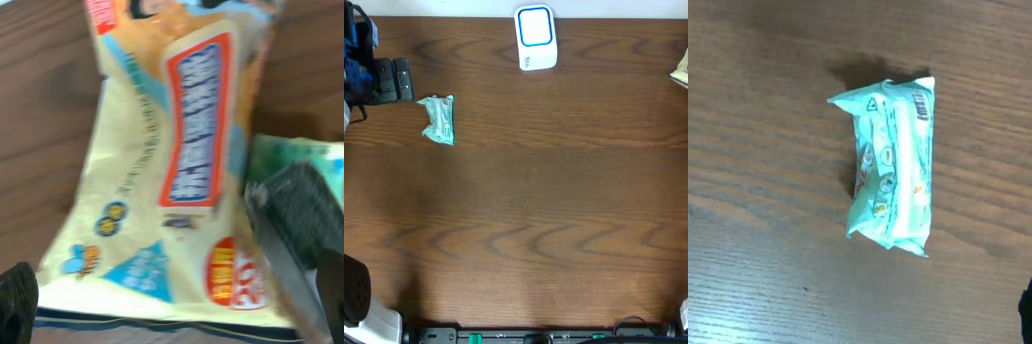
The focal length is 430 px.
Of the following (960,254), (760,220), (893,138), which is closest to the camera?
(893,138)

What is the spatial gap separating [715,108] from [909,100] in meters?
0.139

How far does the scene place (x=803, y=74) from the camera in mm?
316

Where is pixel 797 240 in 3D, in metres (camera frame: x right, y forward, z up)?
(-0.046, 0.316, -0.050)

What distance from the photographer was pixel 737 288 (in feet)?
1.012

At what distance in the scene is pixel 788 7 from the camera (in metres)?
0.314

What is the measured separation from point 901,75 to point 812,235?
13.7 cm

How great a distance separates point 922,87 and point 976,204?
0.098 meters

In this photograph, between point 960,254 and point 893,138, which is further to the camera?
point 960,254

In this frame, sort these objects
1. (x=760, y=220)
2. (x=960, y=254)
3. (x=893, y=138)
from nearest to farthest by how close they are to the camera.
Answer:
(x=893, y=138) → (x=760, y=220) → (x=960, y=254)

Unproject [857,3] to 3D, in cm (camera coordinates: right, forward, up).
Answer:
(-0.2, 32.3, 12.8)

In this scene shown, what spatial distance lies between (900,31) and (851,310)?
211mm

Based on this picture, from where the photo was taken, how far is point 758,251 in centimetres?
31.1

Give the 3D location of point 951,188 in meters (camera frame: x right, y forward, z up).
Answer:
(0.067, 0.336, -0.012)

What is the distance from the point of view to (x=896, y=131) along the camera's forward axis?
0.941 ft

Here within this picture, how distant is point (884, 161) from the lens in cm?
28.8

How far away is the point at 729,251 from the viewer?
12.11 inches

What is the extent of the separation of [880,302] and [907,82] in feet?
0.539

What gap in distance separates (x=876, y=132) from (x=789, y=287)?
129mm

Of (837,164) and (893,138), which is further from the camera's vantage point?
(837,164)

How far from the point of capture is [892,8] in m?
0.328

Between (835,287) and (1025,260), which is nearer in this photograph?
(835,287)

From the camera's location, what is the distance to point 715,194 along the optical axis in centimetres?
30.5
